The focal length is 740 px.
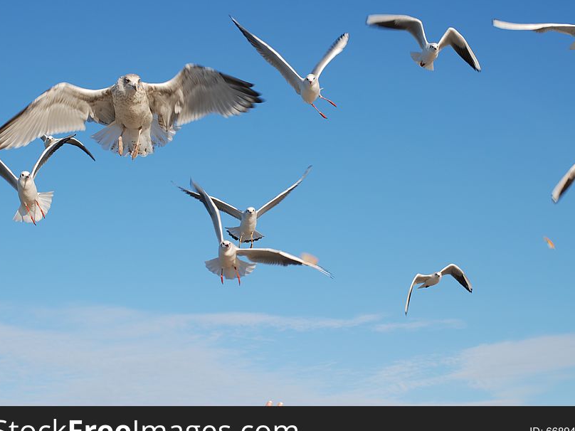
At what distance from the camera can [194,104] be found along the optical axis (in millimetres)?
10512

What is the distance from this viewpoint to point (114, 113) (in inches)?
416

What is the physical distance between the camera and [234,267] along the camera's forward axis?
940 cm

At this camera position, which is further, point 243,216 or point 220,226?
point 243,216

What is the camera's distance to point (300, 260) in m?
8.35

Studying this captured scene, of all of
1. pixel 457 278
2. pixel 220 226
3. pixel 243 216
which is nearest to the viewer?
pixel 220 226

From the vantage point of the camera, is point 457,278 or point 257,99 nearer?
point 257,99

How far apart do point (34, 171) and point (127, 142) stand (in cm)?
145

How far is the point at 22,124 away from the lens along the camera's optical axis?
10255mm

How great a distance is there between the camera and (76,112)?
1050 centimetres

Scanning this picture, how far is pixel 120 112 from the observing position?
10273mm

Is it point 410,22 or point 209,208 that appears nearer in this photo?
point 209,208

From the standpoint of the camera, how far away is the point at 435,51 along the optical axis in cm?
1191

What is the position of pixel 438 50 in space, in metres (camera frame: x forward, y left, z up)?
(12.00, -2.45, 2.69)

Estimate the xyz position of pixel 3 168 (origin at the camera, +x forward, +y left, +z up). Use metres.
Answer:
(10.82, 4.14, 0.68)

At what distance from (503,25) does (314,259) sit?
573cm

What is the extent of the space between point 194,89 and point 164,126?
73 centimetres

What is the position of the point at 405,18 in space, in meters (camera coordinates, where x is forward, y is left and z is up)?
(12.32, -1.97, 3.28)

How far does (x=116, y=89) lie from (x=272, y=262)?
3373 mm

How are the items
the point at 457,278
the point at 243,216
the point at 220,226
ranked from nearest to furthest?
the point at 220,226 < the point at 243,216 < the point at 457,278

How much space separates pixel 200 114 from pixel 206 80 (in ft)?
1.75

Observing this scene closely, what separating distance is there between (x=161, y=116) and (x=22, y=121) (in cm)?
190

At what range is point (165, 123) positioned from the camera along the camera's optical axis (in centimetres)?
1061
